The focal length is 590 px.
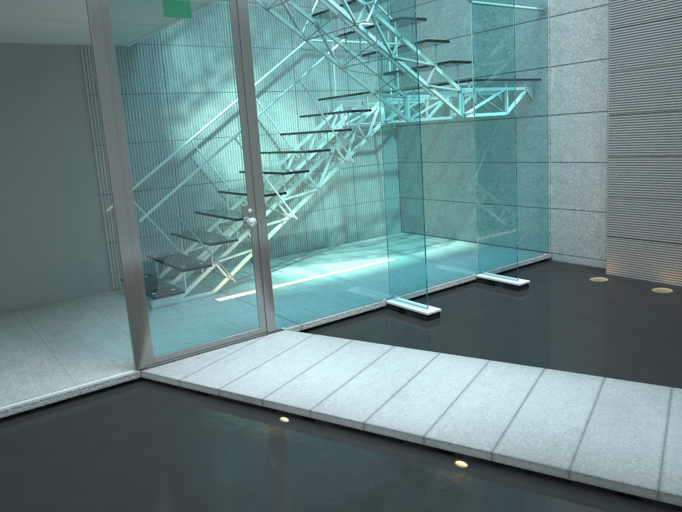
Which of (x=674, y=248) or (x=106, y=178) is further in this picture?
(x=106, y=178)

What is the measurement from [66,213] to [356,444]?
11.2ft

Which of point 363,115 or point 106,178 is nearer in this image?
point 363,115

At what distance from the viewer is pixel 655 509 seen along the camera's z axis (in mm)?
1888

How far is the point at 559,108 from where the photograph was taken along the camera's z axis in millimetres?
4998

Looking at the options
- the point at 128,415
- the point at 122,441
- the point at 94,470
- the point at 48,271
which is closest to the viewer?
the point at 94,470

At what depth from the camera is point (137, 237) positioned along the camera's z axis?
311cm

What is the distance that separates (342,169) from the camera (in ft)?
12.6

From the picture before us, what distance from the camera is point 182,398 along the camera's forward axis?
2941 millimetres

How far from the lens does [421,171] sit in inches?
148

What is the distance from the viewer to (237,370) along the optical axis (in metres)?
3.09

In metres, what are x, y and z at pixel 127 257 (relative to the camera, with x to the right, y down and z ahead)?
(-1.12, 0.12, 3.09)

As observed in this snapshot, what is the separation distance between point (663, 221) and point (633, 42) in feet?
4.27

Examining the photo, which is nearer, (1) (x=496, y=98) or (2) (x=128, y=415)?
(2) (x=128, y=415)

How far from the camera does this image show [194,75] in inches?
126

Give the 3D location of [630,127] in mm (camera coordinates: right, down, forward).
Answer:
(2133, -799, 4350)

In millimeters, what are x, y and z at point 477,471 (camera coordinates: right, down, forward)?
(499, 862, 2163)

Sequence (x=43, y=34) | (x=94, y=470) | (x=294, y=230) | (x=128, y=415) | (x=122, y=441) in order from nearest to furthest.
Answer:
1. (x=94, y=470)
2. (x=122, y=441)
3. (x=128, y=415)
4. (x=294, y=230)
5. (x=43, y=34)

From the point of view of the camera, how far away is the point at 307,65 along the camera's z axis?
3.62 metres

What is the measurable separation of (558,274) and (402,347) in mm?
2117

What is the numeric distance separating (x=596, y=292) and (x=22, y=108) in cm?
447

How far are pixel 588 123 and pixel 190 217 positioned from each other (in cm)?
334

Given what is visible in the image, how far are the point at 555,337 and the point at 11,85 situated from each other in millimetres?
4204
